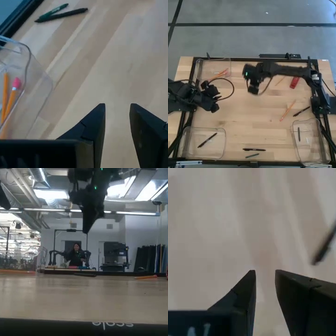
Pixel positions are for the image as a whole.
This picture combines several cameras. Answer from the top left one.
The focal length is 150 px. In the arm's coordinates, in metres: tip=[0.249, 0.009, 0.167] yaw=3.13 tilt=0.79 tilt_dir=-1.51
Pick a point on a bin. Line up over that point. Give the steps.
Bin: pixel (24, 65)
Where the gripper would land: (117, 138)
Gap right in the image: about -0.215 m
Gap up in the image: about 0.165 m
Image right, in the arm's axes = (cos(yaw), sin(yaw)) = (cos(3.13), sin(3.13)) = (-1.000, 0.012)
Image up, in the arm's axes = (-sin(yaw), cos(yaw)) = (-0.012, -1.000)
Move = gap right * image right + gap up * image up = -0.215 * (-1.000, 0.012) + 0.165 * (-0.012, -1.000) = (0.213, -0.168) m
Target = tip + move = (0.249, 0.009) + (0.213, -0.168) = (0.462, -0.159) m
Length of the move = sqrt(0.213^2 + (-0.168)^2) = 0.271 m
Already lined up (within 0.02 m)? 0.271 >= 0.02, so no
